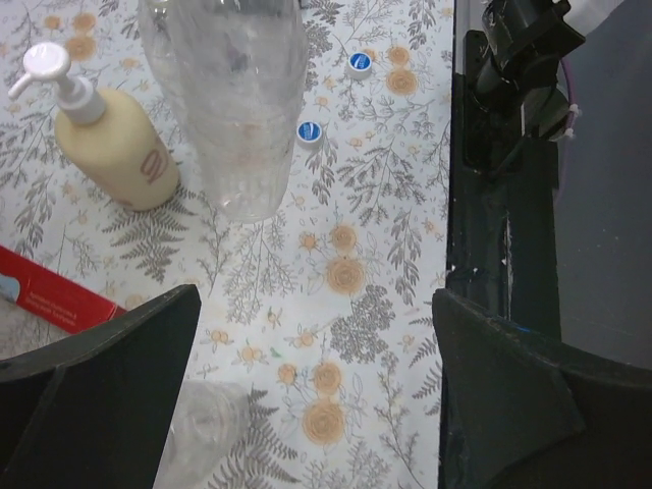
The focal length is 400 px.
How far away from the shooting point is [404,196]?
45.6cm

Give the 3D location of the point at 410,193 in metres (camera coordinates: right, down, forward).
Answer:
(0.105, -0.063, 0.457)

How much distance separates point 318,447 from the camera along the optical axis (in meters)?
0.376

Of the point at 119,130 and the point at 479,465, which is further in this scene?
the point at 119,130

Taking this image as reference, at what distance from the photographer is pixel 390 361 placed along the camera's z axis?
15.85 inches

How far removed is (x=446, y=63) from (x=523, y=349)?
0.515 meters

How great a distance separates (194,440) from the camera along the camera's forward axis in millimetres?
224

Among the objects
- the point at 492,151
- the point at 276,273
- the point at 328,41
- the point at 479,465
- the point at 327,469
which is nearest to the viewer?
the point at 479,465

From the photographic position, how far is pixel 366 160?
467 millimetres

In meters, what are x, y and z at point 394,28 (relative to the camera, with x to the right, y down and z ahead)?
(0.102, -0.292, 0.525)

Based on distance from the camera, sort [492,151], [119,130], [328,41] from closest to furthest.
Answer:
[119,130] < [492,151] < [328,41]

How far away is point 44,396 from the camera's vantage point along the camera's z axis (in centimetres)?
6.9

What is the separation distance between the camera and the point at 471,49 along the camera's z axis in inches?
20.25

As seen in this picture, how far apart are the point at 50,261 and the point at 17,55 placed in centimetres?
27.5

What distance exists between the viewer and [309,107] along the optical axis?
0.483 meters

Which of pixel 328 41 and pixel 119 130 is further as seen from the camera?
pixel 328 41

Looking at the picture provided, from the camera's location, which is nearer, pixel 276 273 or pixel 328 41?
pixel 276 273

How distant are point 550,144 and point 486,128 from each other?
83 mm

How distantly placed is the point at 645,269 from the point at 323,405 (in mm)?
391

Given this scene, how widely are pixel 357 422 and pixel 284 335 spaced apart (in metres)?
0.109

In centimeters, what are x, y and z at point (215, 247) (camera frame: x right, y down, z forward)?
(-11.0, -0.1, 42.8)

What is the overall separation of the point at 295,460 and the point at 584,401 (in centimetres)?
35.7

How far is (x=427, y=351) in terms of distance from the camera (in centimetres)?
40.7
